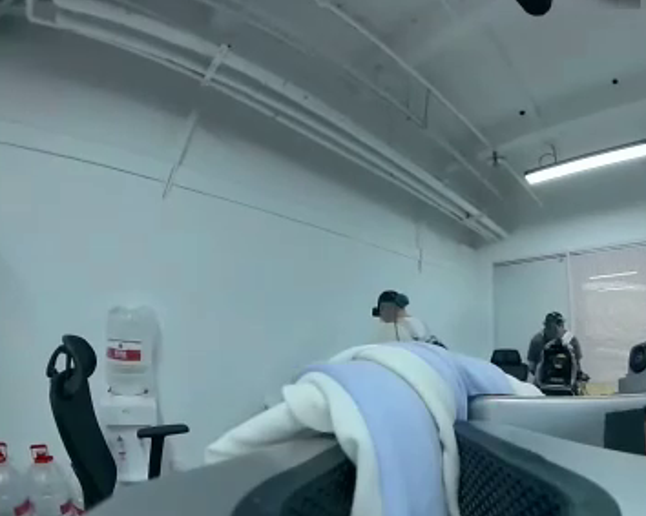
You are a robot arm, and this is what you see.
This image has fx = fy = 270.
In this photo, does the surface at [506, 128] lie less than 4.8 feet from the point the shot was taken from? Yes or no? no
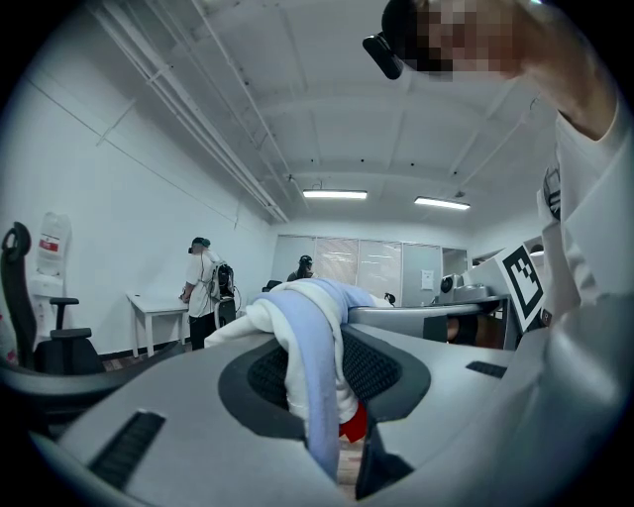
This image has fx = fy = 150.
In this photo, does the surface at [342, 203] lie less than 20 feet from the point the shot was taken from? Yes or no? yes
